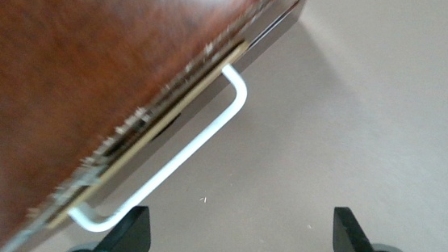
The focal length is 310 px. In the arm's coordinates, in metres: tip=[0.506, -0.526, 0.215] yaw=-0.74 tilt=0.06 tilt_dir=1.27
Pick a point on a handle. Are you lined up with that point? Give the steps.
Handle: pixel (83, 214)
Going straight down, the gripper lands at: (257, 149)
Offset right in the image ~ -0.127 m
Offset up in the image ~ -0.021 m
Image right, in the arm's axes = (cos(yaw), sin(yaw)) = (cos(-0.74), sin(-0.74)) = (0.738, -0.674)
Image up, in the arm's axes = (-sin(yaw), cos(yaw)) = (0.674, 0.738)
Move = offset right * image right + offset up * image up = -0.127 * (0.738, -0.674) + (-0.021) * (0.674, 0.738) = (-0.108, 0.070) m
New position = tip + move = (0.506, -0.526) + (-0.108, 0.070) = (0.398, -0.456) m
Distance to move = sqrt((-0.108)**2 + 0.070**2) = 0.129 m
Lined up (within 0.02 m)? 0.129 >= 0.02, so no
